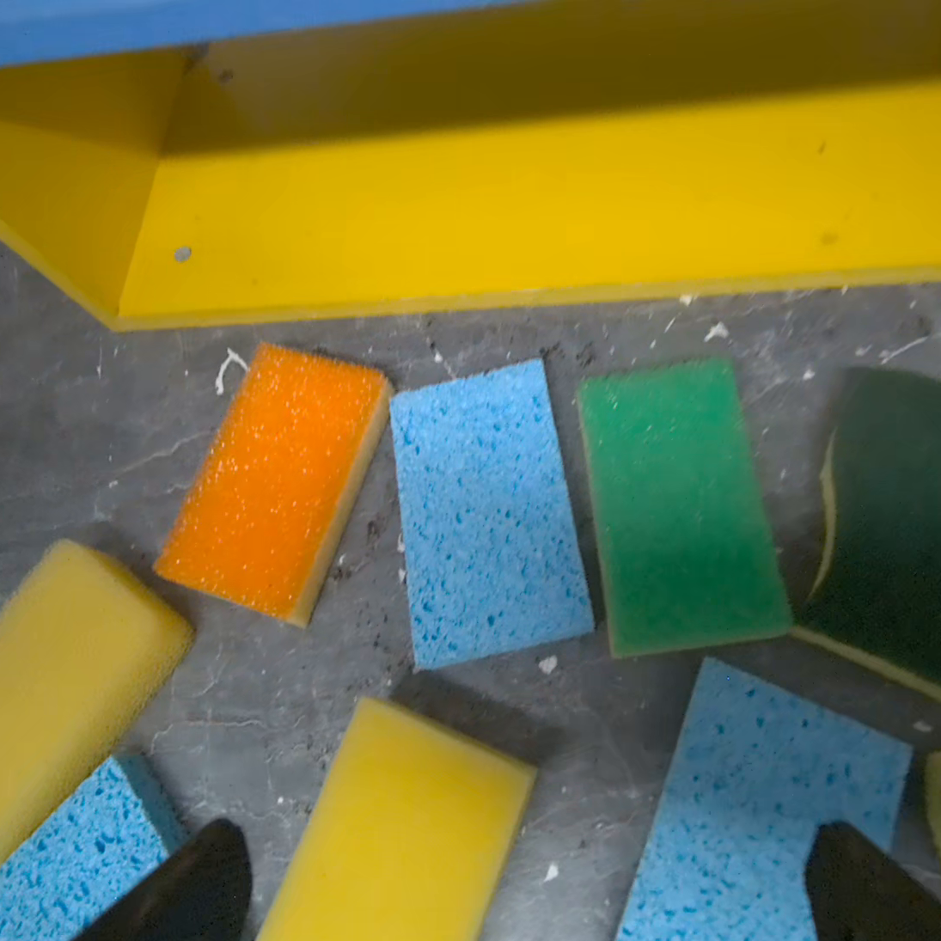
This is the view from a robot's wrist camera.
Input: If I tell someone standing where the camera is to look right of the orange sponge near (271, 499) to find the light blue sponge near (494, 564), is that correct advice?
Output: yes
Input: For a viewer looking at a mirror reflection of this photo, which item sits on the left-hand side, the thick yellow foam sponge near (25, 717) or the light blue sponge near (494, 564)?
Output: the light blue sponge
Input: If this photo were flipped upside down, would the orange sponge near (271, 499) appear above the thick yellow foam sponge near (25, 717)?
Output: no
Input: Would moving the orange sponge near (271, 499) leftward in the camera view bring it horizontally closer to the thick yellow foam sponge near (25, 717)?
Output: yes
